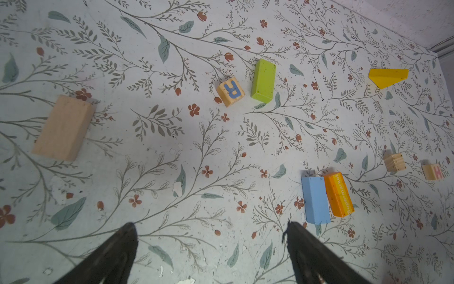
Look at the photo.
Which way, left or right, should the lime-green block located at (263, 81) be dragged across the image to reach the tan block located at (63, 128)?
=> Left
Is the tan block located at (63, 128) a place that the lime-green block located at (263, 81) reaches by moving closer to the camera or farther from the camera?
=> Closer
From what you can see on screen, is the lime-green block located at (263, 81) up or down from the tan block located at (63, 128)?
=> Up
